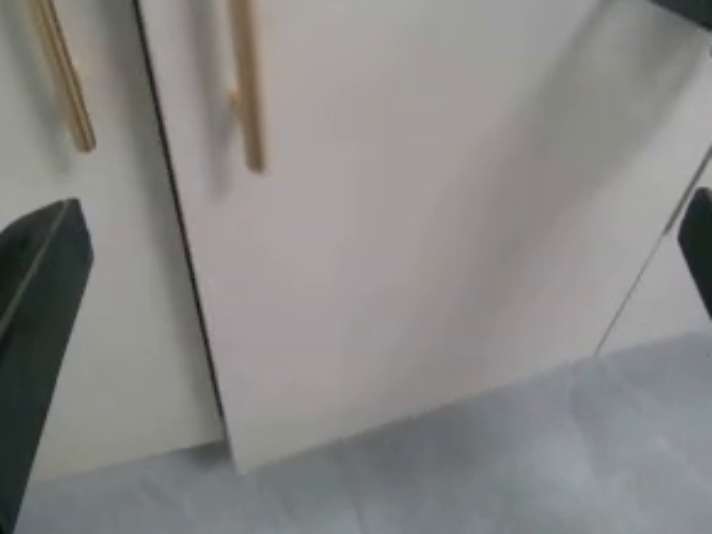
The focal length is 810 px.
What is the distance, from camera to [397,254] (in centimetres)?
59.2

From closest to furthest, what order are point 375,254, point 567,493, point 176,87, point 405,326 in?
point 176,87 → point 375,254 → point 405,326 → point 567,493

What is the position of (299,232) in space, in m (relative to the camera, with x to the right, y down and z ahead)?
(-0.039, -0.023, 0.534)

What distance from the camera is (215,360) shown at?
64.0 cm

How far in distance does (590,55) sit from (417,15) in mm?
122

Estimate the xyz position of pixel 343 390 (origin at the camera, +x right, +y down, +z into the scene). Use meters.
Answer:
(-0.014, 0.116, 0.760)

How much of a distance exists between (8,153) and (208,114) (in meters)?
0.104

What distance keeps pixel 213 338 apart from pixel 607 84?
0.332m

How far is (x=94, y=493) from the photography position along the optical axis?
2.743ft

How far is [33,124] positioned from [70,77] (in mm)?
56

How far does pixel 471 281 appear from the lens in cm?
65.4

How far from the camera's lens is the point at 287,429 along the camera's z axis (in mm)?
805

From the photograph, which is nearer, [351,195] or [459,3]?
[459,3]

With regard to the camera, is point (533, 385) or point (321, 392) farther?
point (533, 385)

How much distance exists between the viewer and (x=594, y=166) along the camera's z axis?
1.858 ft

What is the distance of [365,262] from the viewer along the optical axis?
0.587m

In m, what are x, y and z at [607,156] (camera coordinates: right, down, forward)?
(0.173, -0.077, 0.562)

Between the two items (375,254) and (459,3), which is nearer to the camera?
(459,3)

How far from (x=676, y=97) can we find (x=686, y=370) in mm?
545

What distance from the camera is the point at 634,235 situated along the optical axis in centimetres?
66.7

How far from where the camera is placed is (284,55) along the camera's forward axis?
0.404 metres

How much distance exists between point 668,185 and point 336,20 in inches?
13.21

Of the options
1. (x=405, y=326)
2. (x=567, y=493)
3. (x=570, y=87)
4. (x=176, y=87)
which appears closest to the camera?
(x=176, y=87)
